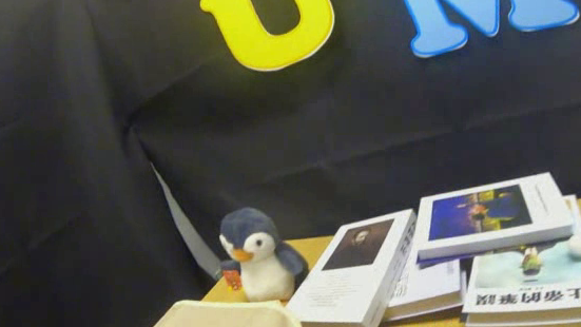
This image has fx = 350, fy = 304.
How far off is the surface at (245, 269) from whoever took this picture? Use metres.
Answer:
0.597 metres
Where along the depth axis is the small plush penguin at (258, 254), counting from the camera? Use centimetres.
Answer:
57.1 centimetres
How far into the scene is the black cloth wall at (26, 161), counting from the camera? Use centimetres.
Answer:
83.7 centimetres
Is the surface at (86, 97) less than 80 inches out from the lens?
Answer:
yes
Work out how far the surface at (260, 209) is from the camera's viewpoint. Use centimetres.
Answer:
101.6 centimetres
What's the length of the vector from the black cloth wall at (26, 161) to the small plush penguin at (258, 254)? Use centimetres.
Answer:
82.7 centimetres
